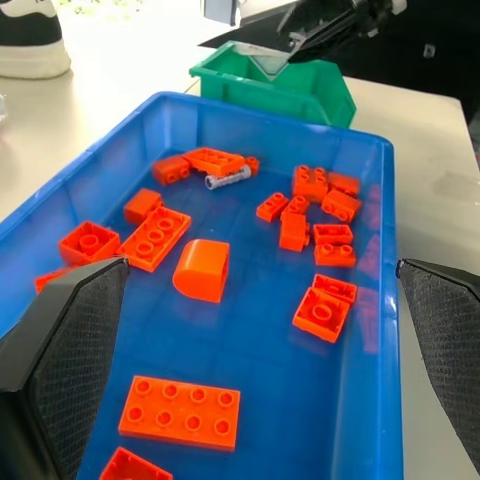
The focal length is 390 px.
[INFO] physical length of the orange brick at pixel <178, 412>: 0.058 metres
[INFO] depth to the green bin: 0.384 metres
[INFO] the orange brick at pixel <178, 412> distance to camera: 0.201 metres
